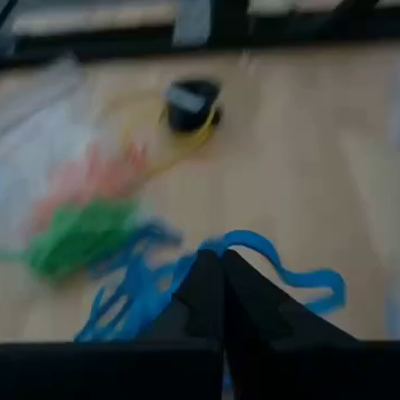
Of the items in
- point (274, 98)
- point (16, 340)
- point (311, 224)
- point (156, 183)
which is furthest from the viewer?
point (274, 98)

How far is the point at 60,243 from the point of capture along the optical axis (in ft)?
0.967

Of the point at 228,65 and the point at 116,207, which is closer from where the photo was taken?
the point at 116,207

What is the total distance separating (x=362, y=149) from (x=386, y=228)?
0.101m

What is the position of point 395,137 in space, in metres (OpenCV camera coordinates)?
(0.215, -0.069, 0.401)

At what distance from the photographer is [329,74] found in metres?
0.479

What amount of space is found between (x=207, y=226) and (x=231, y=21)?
33.9 cm

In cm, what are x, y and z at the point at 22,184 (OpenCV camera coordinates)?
(-19.7, -1.7, 39.3)

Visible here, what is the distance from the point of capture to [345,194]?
0.359 metres

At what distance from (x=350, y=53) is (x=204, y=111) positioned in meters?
0.252

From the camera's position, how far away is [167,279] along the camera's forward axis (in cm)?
30.2

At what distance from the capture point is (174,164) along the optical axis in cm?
39.9

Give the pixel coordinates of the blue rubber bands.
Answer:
(279,272)

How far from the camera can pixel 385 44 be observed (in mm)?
510

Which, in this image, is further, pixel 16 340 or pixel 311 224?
pixel 311 224

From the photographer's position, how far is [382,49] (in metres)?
0.505

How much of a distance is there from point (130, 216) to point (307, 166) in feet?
0.633

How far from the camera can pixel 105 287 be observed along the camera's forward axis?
1.029 ft
